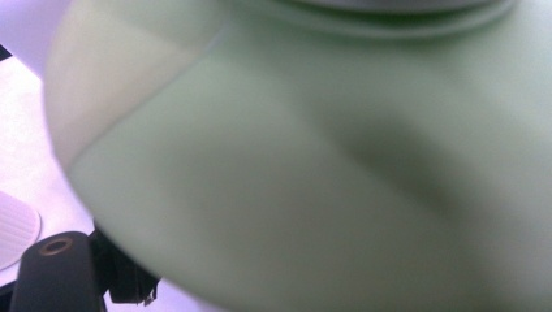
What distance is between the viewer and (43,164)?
260 mm

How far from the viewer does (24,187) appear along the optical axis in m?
0.25

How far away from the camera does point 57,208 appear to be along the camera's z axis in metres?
0.24

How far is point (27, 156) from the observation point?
0.26 m
